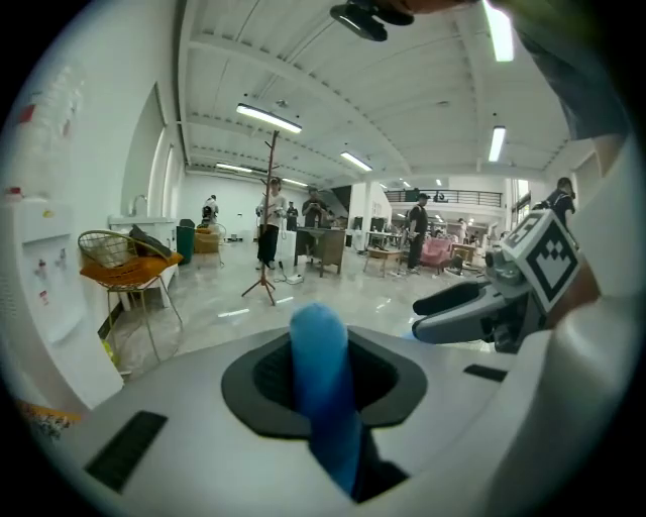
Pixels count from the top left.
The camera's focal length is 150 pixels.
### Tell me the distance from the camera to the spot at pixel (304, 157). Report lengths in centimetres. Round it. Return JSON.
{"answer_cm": 422}

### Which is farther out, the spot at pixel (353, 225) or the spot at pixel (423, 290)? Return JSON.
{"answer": "spot at pixel (353, 225)"}

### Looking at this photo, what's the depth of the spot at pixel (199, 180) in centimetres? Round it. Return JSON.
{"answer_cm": 398}

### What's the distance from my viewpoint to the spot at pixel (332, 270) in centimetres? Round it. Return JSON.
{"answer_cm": 291}

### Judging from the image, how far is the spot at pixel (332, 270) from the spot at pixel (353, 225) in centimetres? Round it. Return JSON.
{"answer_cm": 309}

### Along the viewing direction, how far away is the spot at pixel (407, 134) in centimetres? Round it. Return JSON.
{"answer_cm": 249}

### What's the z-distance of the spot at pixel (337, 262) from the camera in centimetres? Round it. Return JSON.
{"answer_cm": 264}

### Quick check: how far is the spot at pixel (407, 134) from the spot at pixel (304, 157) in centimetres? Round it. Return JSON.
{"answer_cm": 295}

